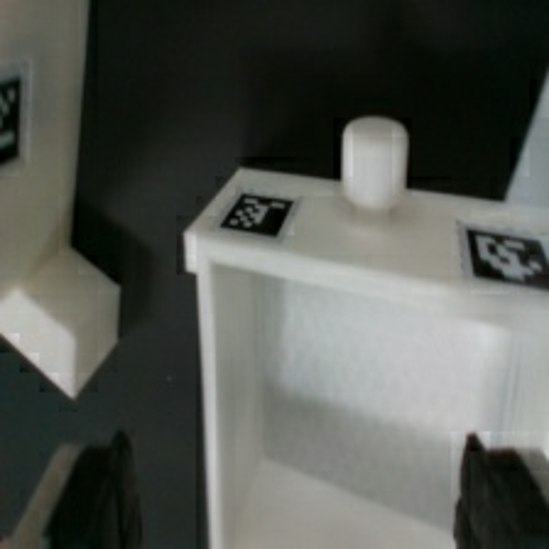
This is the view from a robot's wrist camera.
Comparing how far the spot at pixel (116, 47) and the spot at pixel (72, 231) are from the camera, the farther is the spot at pixel (72, 231).
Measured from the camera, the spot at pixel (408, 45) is 5 inches away.
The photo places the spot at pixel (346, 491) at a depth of 7 inches.
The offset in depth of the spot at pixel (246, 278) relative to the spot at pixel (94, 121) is -1 inch.
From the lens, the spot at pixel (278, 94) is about 6 inches away.
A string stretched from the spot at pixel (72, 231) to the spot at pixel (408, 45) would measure 7 inches.
